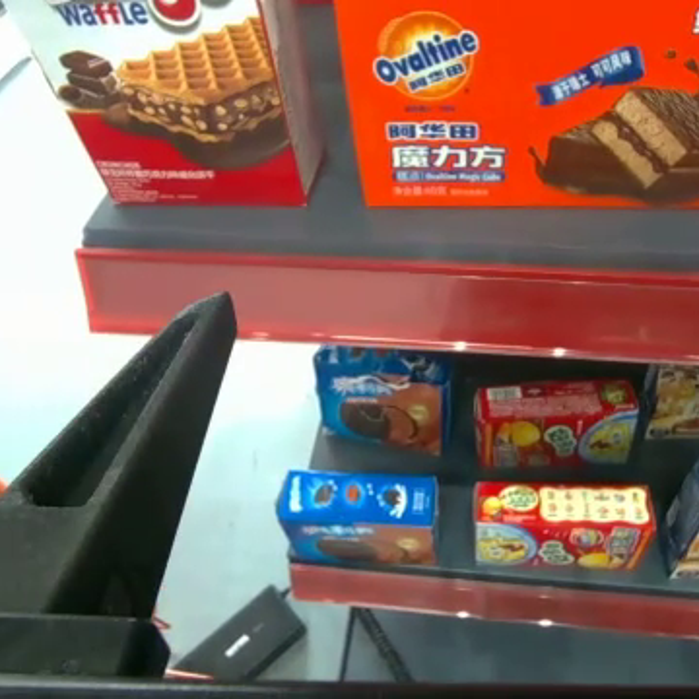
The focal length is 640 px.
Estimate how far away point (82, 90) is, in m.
0.227
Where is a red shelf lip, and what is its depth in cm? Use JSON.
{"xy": [589, 309], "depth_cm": 24.3}
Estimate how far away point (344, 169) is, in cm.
27.6
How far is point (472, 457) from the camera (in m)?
0.587
